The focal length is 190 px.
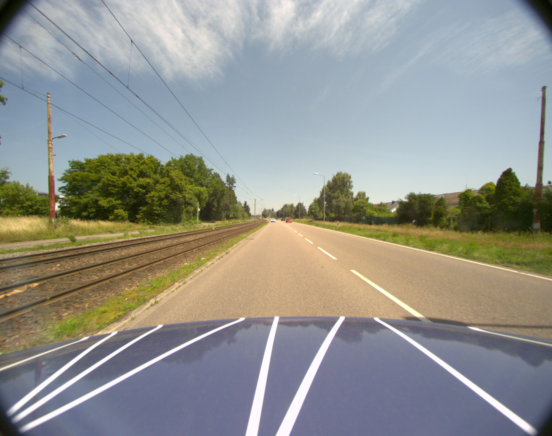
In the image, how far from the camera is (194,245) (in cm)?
1179

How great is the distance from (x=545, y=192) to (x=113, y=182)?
4451 cm

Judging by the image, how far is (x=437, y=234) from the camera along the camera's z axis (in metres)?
13.9

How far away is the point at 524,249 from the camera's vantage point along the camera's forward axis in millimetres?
8432

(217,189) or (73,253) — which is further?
(217,189)

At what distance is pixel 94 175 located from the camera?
90.3 feet

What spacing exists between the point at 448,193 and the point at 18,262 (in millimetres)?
85168

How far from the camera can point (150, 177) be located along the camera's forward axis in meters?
29.3

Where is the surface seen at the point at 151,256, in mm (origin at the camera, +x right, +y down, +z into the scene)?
(-5445, 1576, 8404)

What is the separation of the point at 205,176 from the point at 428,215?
52.4 meters

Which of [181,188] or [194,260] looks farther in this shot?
[181,188]

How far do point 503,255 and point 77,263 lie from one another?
51.3 ft

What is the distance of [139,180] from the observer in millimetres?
27524

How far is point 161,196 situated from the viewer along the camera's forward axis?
2944 centimetres

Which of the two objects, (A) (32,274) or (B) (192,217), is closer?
(A) (32,274)

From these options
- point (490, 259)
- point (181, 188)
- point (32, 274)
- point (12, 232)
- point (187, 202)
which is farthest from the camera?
point (187, 202)

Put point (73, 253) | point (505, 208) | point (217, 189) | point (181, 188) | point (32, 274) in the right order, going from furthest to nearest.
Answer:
1. point (217, 189)
2. point (181, 188)
3. point (505, 208)
4. point (73, 253)
5. point (32, 274)

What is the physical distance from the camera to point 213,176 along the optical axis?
55.7 m

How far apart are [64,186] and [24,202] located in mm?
25501

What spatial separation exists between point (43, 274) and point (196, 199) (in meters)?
39.0

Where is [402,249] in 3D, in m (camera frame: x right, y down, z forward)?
(6.35, 1.48, 9.79)

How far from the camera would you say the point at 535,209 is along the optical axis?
13.2m

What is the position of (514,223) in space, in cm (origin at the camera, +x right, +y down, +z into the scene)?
(1770, 27, 1447)
